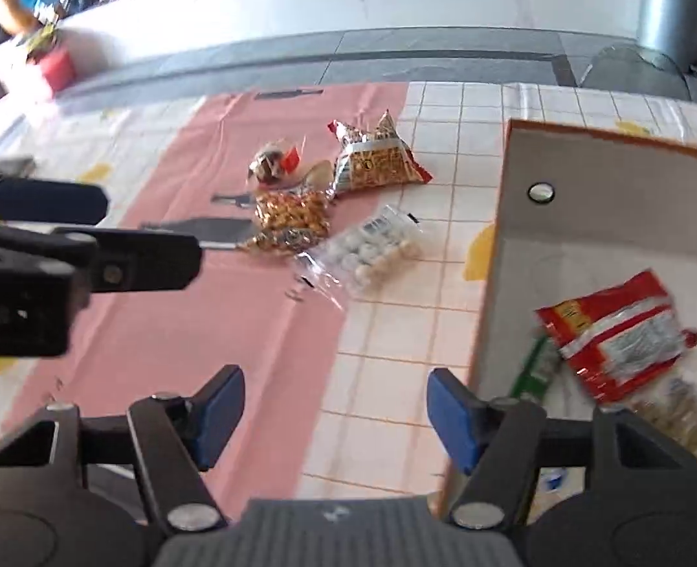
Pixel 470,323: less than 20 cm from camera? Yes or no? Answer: No.
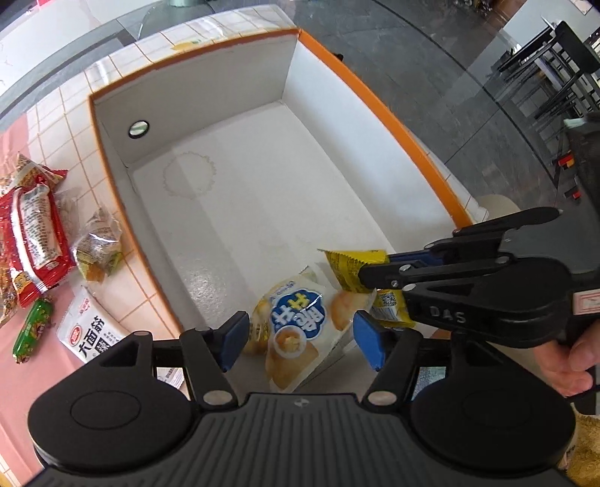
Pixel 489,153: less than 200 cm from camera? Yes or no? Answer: Yes.
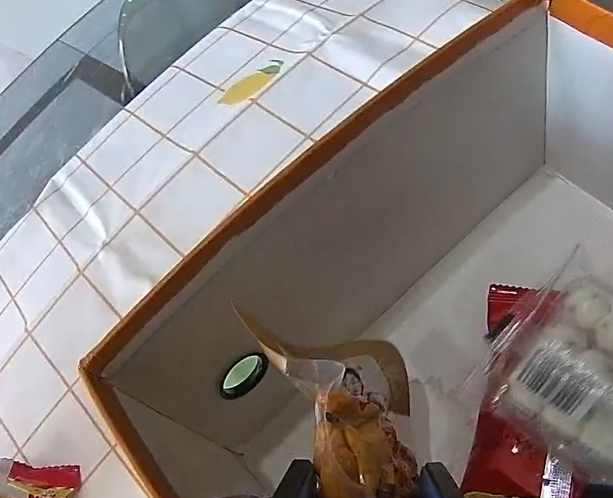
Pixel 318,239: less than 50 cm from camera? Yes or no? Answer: Yes.
